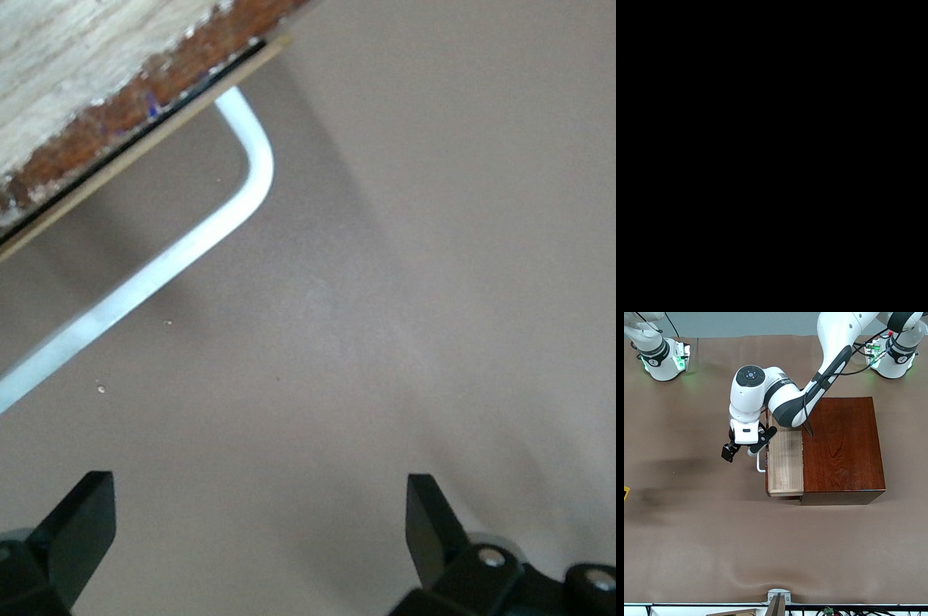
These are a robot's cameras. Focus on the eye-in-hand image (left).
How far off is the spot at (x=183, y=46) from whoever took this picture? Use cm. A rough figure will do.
10 cm.
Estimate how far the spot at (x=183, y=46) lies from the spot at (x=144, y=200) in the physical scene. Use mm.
185 mm.
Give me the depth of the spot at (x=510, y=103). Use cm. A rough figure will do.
32 cm.
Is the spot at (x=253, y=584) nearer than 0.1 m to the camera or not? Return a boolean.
False
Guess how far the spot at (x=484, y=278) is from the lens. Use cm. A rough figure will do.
35 cm.
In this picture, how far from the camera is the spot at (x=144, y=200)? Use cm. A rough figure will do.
27 cm.
